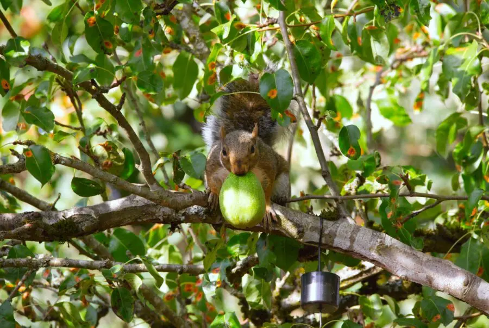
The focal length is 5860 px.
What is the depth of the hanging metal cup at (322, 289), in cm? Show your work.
Opposite edges: (322, 271), (322, 312)
Real span ~ 5.9 cm
Span in pixels = 312 - 271 = 41 px
Depth = focal length * real span / span in pixels = 5860 * 5.9 / 41 = 843.3 cm
